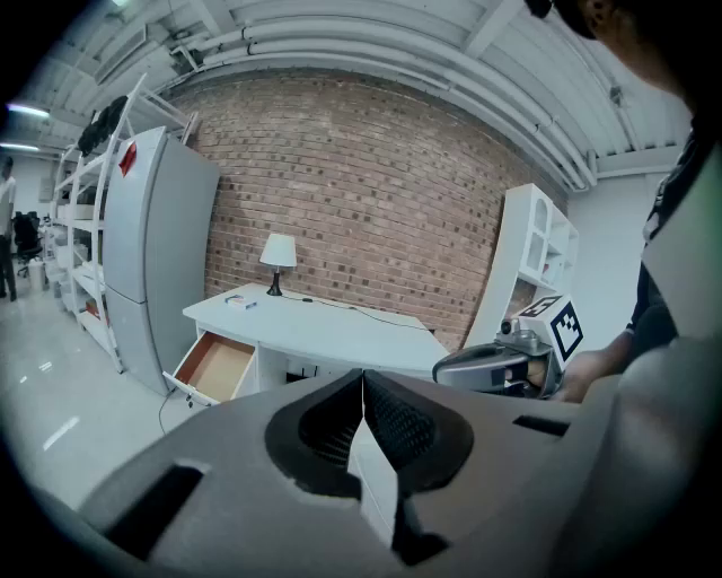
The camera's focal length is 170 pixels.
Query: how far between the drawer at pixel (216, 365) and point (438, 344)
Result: 110.5 cm
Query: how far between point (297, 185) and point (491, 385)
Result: 126.1 cm
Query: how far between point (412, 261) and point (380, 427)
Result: 117.3 cm
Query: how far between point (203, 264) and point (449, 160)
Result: 193.4 cm
